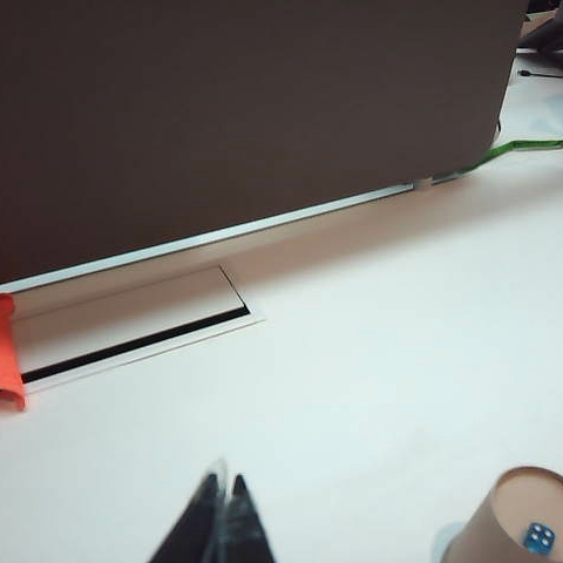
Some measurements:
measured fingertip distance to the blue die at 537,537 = 23.4 centimeters
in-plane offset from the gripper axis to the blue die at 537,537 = 13.7 centimeters to the right, 15.7 centimeters down
